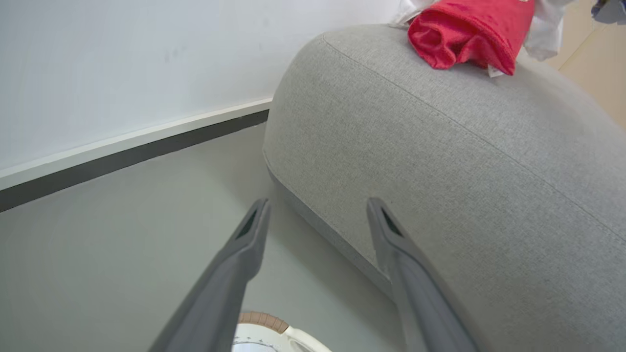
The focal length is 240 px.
Estimate the distance between the camera and pixel (157,262). Roughly is fine. -> 37 cm
Judge whether pixel (83,246) lies more than 20 cm away from the camera. -> yes
At what distance from the camera does pixel (132,53) appear? Roughly is fine. -> 36 cm
What is the distance between the camera and pixel (490,139)? Roughly is fine. -> 24 cm
